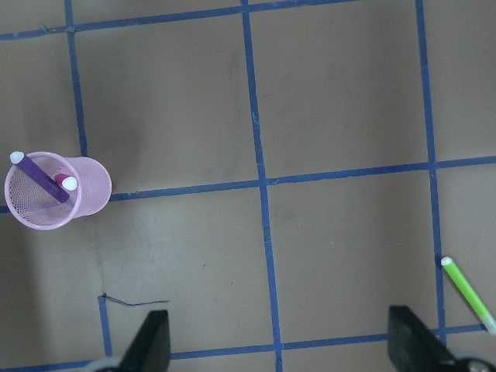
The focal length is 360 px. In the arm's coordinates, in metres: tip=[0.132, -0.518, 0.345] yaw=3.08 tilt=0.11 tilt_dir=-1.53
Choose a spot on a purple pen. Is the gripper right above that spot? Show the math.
Purple pen: at (19, 159)
Spot straight below the gripper: (262, 227)
Offset right in the picture ≈ -0.250 m
Offset up in the picture ≈ 0.092 m
Picture right, in the arm's axes = (cos(yaw), sin(yaw)) = (cos(3.08), sin(3.08)) = (-0.998, 0.062)
Picture up, in the arm's axes = (-sin(yaw), cos(yaw)) = (-0.062, -0.998)
Move = offset right × picture right + offset up × picture up = -0.250 × (-0.998, 0.062) + 0.092 × (-0.062, -0.998) = (0.244, -0.107) m
Target = tip + move = (0.132, -0.518) + (0.244, -0.107) = (0.376, -0.625) m
Distance to move = √(0.244² + (-0.107)²) = 0.266 m
Lined up (within 0.02 m)? 0.266 ≥ 0.02, so no
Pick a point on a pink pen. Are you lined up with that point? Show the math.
Pink pen: at (66, 181)
Spot straight below the gripper: (262, 227)
Offset right in the picture ≈ -0.210 m
Offset up in the picture ≈ 0.068 m
Picture right, in the arm's axes = (cos(yaw), sin(yaw)) = (cos(3.08), sin(3.08)) = (-0.998, 0.062)
Picture up, in the arm's axes = (-sin(yaw), cos(yaw)) = (-0.062, -0.998)
Move = offset right × picture right + offset up × picture up = -0.210 × (-0.998, 0.062) + 0.068 × (-0.062, -0.998) = (0.205, -0.081) m
Target = tip + move = (0.132, -0.518) + (0.205, -0.081) = (0.337, -0.599) m
Distance to move = √(0.205² + (-0.081)²) = 0.220 m
Lined up (within 0.02 m)? 0.220 ≥ 0.02, so no
